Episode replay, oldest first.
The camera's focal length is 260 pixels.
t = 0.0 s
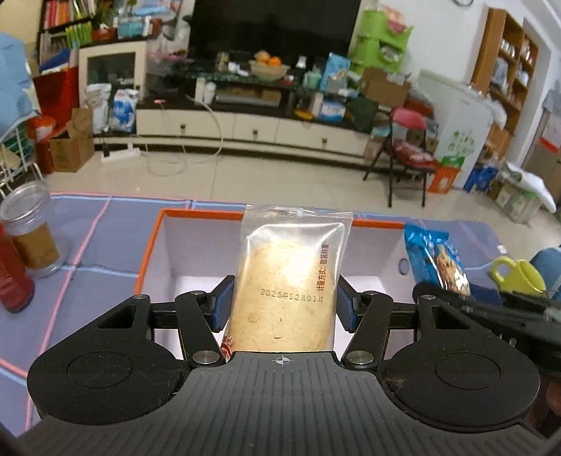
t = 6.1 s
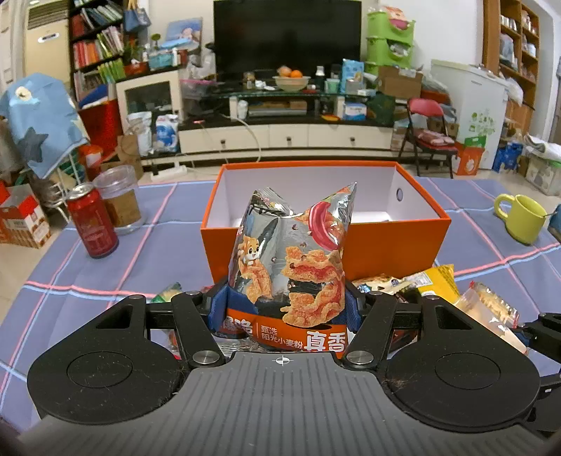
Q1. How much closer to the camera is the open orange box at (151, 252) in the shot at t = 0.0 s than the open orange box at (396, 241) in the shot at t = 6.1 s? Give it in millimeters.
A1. 78 mm

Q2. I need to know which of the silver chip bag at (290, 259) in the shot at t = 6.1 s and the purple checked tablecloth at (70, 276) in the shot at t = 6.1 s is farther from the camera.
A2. the purple checked tablecloth

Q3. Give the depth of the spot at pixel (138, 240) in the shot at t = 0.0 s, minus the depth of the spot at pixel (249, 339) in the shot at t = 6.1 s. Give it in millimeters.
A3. 211 mm

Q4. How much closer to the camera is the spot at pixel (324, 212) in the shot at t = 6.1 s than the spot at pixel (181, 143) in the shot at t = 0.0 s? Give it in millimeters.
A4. 1187 mm

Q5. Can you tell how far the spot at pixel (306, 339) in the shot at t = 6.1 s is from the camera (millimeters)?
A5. 108 mm

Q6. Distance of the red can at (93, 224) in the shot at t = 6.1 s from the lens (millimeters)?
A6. 324 mm

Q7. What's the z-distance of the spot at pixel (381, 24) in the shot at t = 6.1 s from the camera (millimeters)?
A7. 1411 mm

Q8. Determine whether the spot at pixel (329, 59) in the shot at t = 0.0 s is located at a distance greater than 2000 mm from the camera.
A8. no

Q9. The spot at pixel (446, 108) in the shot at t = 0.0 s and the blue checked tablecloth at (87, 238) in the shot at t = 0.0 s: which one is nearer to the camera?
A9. the blue checked tablecloth at (87, 238) in the shot at t = 0.0 s

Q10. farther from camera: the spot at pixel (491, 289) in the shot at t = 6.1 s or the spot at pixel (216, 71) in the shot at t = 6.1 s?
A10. the spot at pixel (216, 71) in the shot at t = 6.1 s

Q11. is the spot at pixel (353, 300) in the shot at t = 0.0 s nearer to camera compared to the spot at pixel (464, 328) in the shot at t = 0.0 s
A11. no

